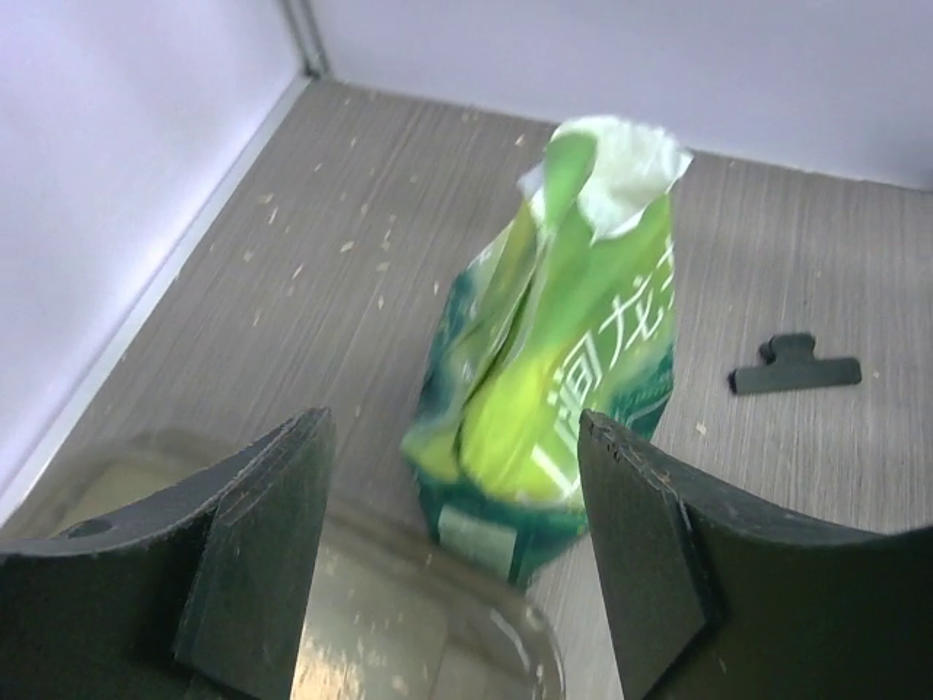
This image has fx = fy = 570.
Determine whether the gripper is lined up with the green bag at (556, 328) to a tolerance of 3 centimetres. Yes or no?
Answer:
no
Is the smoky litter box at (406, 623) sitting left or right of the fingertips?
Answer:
left
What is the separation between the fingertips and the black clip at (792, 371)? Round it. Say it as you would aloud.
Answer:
forty centimetres
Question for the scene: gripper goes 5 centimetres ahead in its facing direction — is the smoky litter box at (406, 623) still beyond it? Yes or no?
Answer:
no
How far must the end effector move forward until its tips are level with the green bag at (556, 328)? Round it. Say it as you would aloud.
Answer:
nine centimetres
